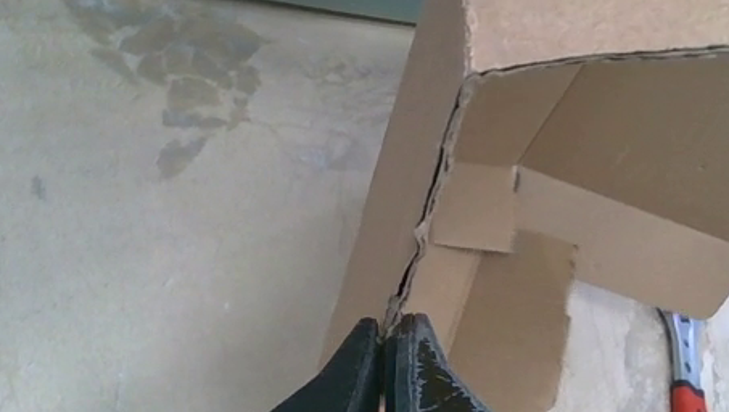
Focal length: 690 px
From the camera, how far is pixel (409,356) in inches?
roughly 4.5 inches
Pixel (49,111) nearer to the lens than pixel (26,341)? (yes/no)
no
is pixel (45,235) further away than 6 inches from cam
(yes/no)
yes
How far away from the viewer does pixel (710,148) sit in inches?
roughly 13.8 inches
